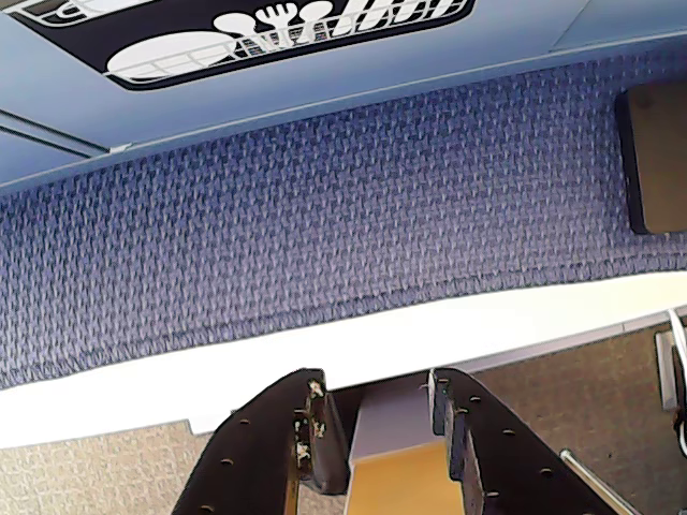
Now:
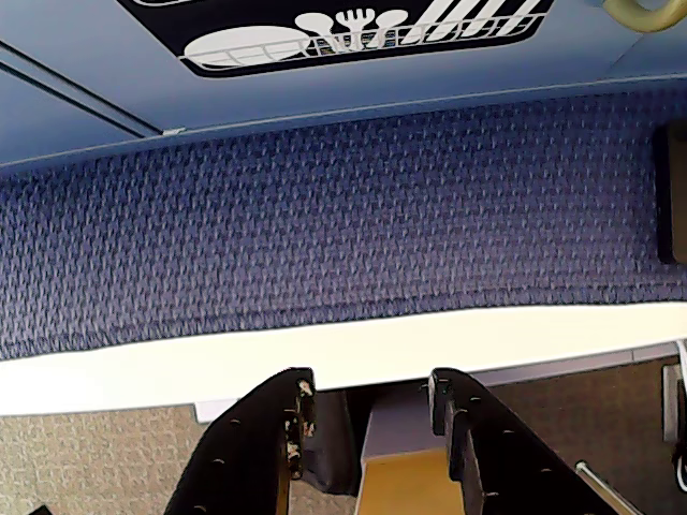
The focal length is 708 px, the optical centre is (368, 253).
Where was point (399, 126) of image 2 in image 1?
[352, 119]
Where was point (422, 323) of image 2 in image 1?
[395, 319]
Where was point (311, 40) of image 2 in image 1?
[237, 41]
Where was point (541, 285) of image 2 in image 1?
[512, 269]
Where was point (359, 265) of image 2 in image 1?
[323, 266]
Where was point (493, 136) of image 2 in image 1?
[448, 121]
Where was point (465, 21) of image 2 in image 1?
[394, 6]
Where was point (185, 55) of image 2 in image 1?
[109, 71]
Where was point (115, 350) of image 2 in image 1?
[84, 376]
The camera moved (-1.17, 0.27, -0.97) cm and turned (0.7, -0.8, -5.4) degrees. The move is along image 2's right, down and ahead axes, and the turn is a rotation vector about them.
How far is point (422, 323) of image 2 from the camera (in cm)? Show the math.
Match in image 1: (395, 319)
Lens distortion: small
With the camera's turn undone = (395, 319) rotated by (-0.7, 0.8, 5.4) degrees = (398, 330)
Parallax in x = 398 - 422 = -24 px
Pixels from centre = 398 - 368 = 30 px
Depth = (focal length * move right - pixels from centre * move ahead) / parallax = (708 * (-1.17) - 30 * (-0.97)) / (-24) = (-828.36 - (-29.1)) / (-24) = -799.26 / (-24) = 33.3 cm
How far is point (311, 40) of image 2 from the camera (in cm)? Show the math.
Match in image 1: (237, 41)
Lens distortion: small
With the camera's turn undone = (237, 41) rotated by (-0.7, 0.8, 5.4) degrees = (268, 40)
Parallax in x = 268 - 311 = -43 px
Pixels from centre = 268 - 368 = -100 px
Depth = (focal length * move right - pixels from centre * move ahead) / parallax = (708 * (-1.17) - (-100) * (-0.97)) / (-43) = (-828.36 - 97) / (-43) = -925.36 / (-43) = 21.5 cm
